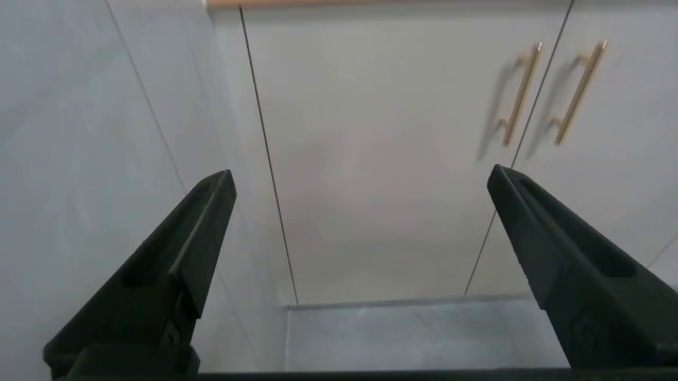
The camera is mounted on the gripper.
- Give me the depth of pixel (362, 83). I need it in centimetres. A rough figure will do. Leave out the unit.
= 44
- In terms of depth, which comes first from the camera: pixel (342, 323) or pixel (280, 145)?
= pixel (280, 145)
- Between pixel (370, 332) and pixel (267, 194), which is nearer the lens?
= pixel (267, 194)
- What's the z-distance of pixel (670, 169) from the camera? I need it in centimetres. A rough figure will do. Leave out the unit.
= 58
